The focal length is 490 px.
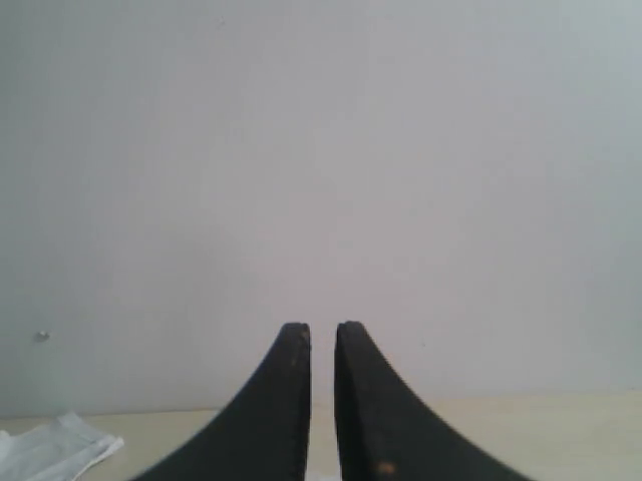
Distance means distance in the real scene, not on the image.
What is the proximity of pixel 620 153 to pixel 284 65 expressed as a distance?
0.42 meters

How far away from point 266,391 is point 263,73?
55.8cm

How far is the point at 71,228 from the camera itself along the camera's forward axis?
25.94 inches

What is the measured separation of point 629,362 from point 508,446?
0.758 ft

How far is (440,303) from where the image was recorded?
66.3 centimetres

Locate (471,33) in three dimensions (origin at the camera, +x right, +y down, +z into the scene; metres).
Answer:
(0.177, -0.218, 0.577)

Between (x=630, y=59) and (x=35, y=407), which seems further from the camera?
(x=35, y=407)

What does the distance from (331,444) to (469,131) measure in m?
0.42

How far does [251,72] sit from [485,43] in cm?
27.7

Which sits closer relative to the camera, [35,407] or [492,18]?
[492,18]

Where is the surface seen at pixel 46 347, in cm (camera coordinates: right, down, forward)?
(-38.5, 17.7, 70.5)

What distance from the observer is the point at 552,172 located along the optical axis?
61.4cm

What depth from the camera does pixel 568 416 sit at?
2.084 feet

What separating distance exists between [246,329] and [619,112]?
0.54 m

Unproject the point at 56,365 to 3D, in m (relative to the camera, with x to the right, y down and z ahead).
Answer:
(-0.374, 0.204, 0.711)

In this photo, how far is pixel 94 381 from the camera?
715 millimetres

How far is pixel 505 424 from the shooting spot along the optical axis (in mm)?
628

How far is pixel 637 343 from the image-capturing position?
26.26 inches

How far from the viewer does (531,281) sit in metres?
0.65

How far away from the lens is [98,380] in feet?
2.34

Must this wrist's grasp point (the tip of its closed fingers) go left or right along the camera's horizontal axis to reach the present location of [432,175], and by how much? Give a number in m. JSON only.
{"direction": "right", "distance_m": 0.141}

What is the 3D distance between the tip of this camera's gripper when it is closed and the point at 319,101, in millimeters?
517

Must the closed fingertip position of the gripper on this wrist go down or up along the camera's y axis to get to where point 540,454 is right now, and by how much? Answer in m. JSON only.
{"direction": "down", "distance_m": 0.229}

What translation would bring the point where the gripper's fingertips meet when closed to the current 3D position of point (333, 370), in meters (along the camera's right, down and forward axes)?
(0.019, 0.175, 0.577)
